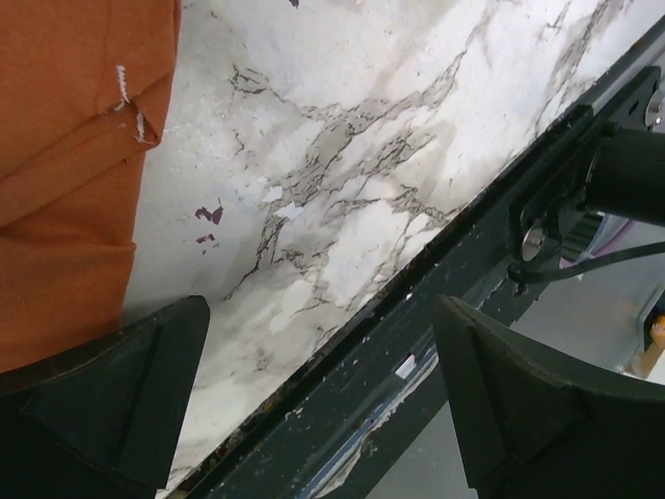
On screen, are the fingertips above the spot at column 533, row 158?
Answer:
No.
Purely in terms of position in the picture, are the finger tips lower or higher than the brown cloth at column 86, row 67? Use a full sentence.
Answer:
In the picture, the finger tips appear lower than the brown cloth at column 86, row 67.
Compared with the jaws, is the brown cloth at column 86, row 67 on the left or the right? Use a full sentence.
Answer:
From the hand's current position, the brown cloth at column 86, row 67 is to the left.
